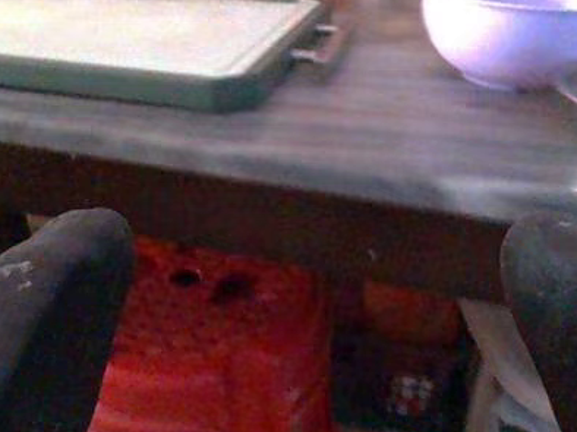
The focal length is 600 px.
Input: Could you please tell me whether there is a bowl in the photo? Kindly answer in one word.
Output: Yes
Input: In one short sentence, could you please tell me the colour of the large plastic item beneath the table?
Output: The large plastic item beneath the table is red.
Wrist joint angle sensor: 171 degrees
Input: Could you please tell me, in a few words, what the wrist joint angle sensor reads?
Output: 171 degrees
Input: Work out how far the red stool at (221, 358) is from the camera's viewpoint. [cm] Answer in a sentence.
Output: Judging by eye, the red stool at (221, 358) is 57.6 centimetres from the camera.
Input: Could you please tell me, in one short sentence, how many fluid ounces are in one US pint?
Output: There are 16 US fluid ounces in one US pint.
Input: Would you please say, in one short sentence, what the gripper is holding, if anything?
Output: The gripper does not appear to be holding anything.
